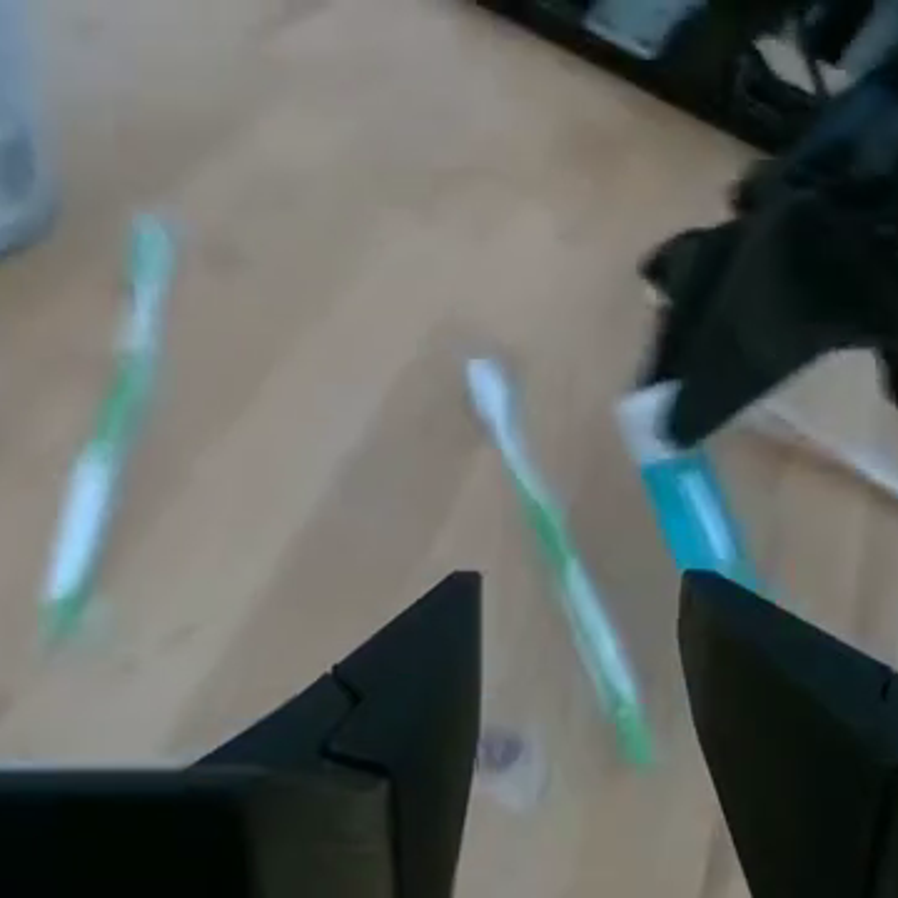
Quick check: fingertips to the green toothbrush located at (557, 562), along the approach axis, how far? Looking down the gripper's axis, the fingertips are behind the green toothbrush located at (557, 562) by 19.6 centimeters.
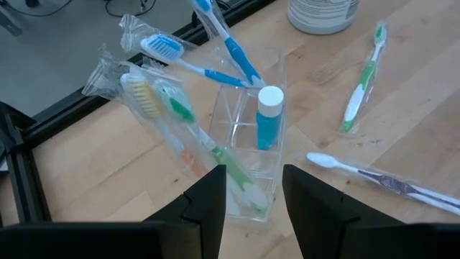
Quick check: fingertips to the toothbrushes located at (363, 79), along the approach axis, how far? Looking down the gripper's axis, the fingertips are behind the toothbrushes located at (363, 79) by 21.2 centimeters.
